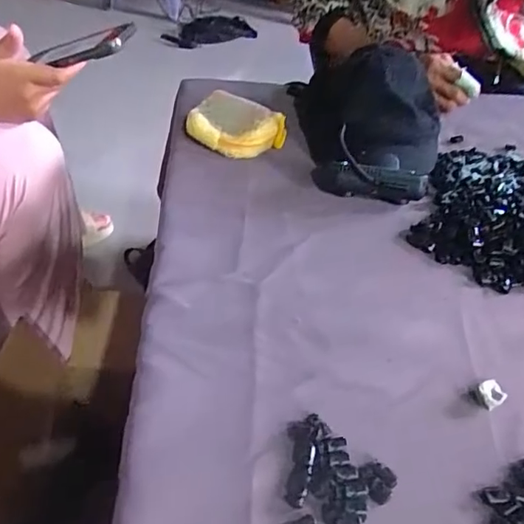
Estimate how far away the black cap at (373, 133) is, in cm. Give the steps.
Opposite edges: (377, 44), (377, 199)
Physical size ≈ 17.9 cm
Apparent size = 199 − 44 = 155 px
Focal length ≈ 540 px
Depth = focal length × physical size ÷ apparent size = 540 × 17.9 ÷ 155 = 62.4 cm
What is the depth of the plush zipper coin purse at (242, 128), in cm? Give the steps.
Opposite edges: (192, 109), (282, 146)
Physical size ≈ 11.7 cm
Apparent size = √((282 − 192)² + (146 − 109)²) = 97 px
Depth = focal length × physical size ÷ apparent size = 540 × 11.7 ÷ 97 = 65.1 cm
